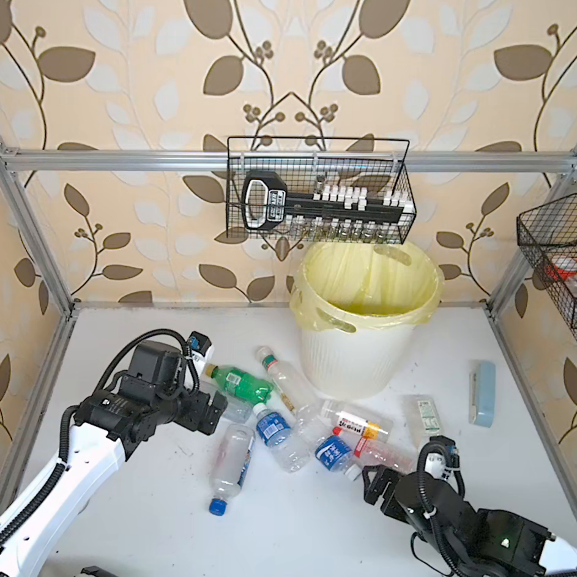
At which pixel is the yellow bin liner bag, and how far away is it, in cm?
(349, 287), 106.0 cm
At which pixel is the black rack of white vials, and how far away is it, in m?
(364, 213), 0.831 m
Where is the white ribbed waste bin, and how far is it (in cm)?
(355, 365), 92.9 cm
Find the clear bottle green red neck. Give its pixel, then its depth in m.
(287, 383), 1.026 m
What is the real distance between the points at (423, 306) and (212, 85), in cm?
56.2
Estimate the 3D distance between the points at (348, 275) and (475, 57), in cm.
45.4
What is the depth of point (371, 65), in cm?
80.9
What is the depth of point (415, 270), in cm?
93.4
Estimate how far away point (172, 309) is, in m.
1.222
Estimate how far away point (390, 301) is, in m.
1.040
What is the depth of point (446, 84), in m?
0.834
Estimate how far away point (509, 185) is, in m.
0.985
